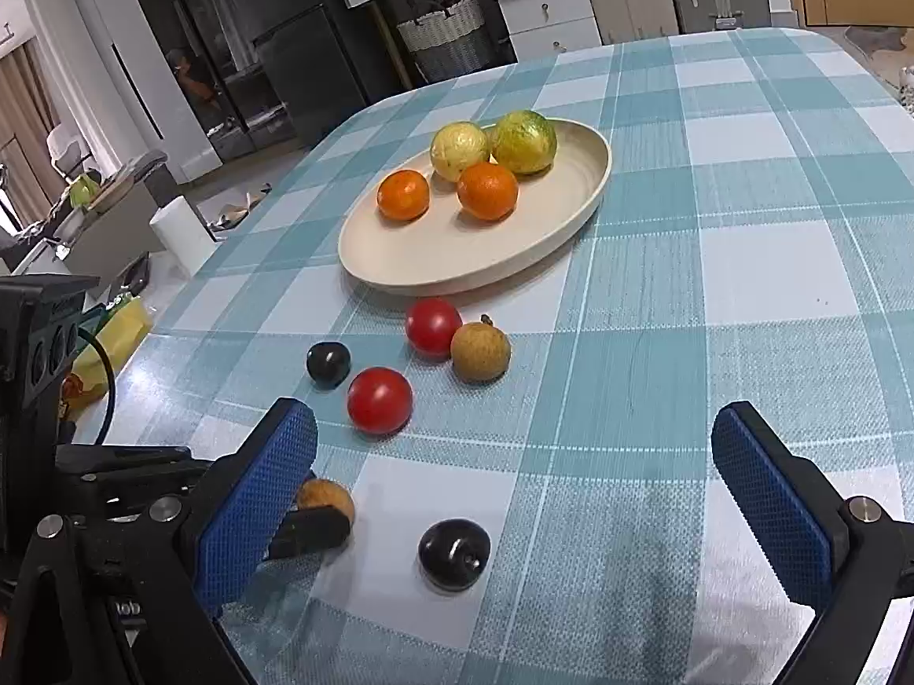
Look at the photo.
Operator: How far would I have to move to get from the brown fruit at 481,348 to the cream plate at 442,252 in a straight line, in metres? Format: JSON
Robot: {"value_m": 0.121}
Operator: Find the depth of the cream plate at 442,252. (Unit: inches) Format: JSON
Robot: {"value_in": 12.7}
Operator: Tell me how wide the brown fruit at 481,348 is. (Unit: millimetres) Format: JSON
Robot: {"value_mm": 28}
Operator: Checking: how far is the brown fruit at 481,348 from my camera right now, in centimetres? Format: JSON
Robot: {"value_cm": 21.8}
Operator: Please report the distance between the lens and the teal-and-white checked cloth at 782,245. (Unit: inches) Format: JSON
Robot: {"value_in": 9.3}
